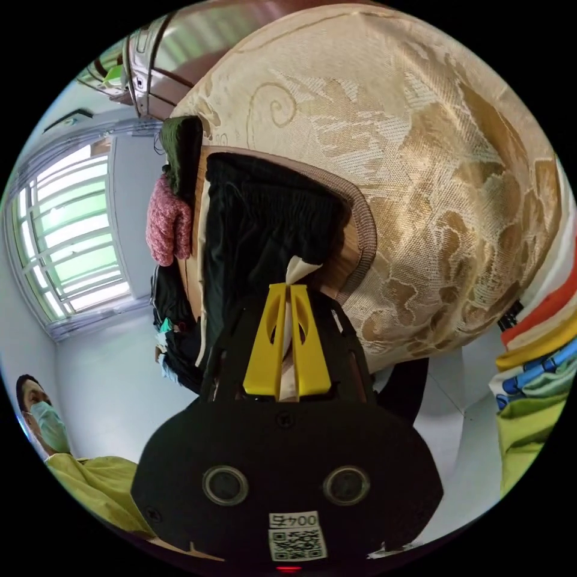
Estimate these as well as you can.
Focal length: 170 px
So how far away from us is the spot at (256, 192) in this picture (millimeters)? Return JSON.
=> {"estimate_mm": 219}
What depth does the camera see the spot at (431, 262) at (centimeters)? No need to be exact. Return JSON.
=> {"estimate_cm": 12}
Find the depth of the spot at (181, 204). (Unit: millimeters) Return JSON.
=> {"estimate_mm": 531}
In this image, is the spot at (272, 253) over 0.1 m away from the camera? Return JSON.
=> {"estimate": true}
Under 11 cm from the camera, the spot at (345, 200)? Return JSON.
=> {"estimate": false}
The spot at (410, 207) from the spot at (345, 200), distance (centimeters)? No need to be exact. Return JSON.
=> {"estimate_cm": 7}
